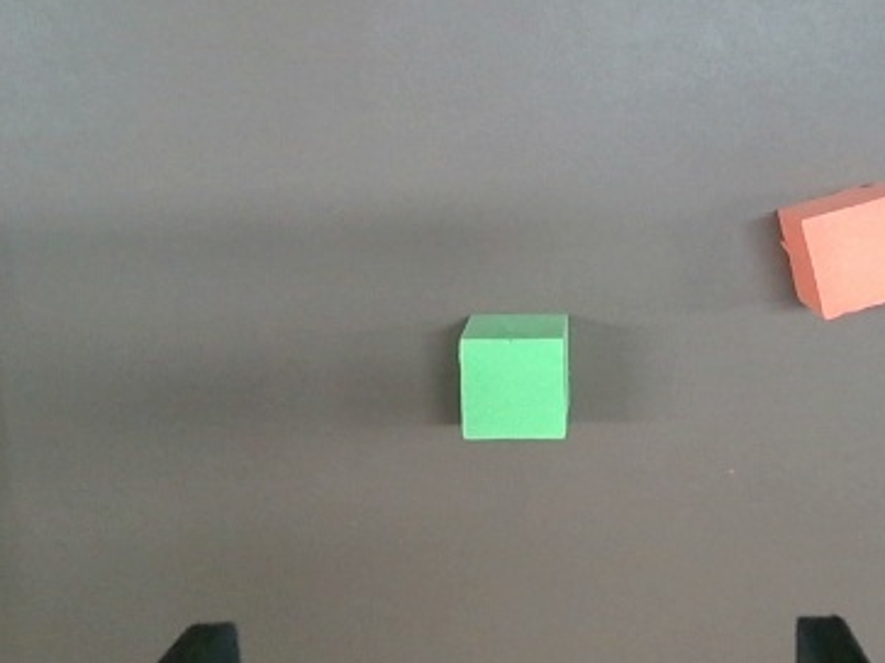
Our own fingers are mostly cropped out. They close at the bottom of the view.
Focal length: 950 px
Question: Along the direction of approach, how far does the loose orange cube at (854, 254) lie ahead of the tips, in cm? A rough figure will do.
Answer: 36 cm

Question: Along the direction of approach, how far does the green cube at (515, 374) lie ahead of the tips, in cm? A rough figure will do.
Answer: 37 cm

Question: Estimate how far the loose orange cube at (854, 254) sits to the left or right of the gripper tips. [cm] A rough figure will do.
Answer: 16 cm right

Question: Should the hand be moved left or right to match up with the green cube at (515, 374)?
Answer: left

